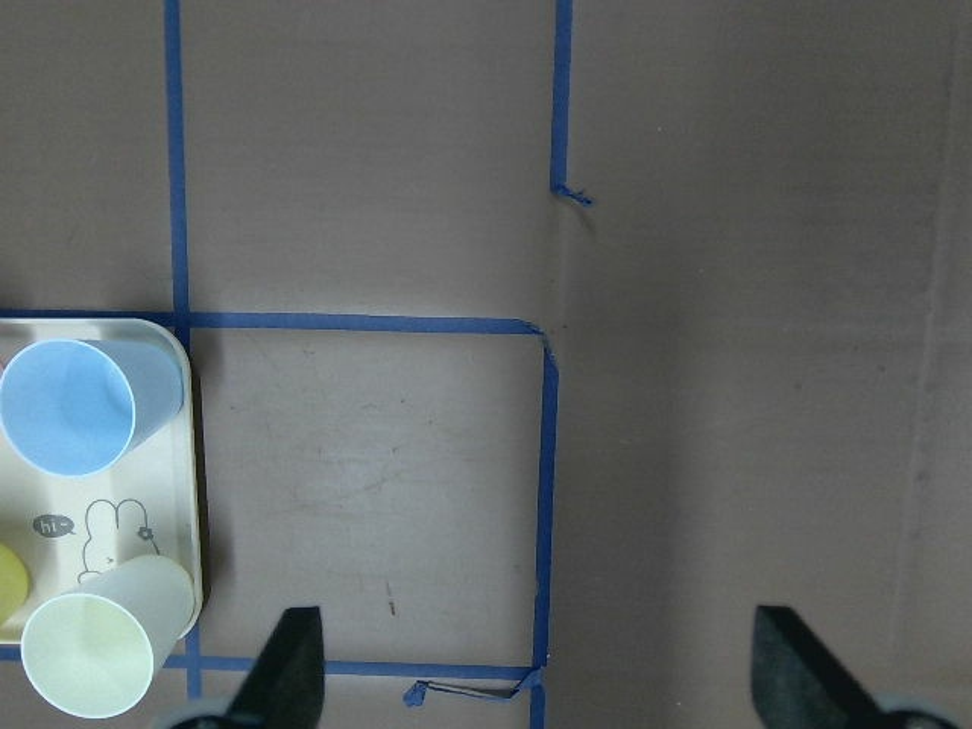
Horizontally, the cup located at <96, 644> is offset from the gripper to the left.
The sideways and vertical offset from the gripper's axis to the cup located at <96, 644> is 26.9 cm left and 15.5 cm down.
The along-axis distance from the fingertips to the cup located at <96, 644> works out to 27.6 cm.
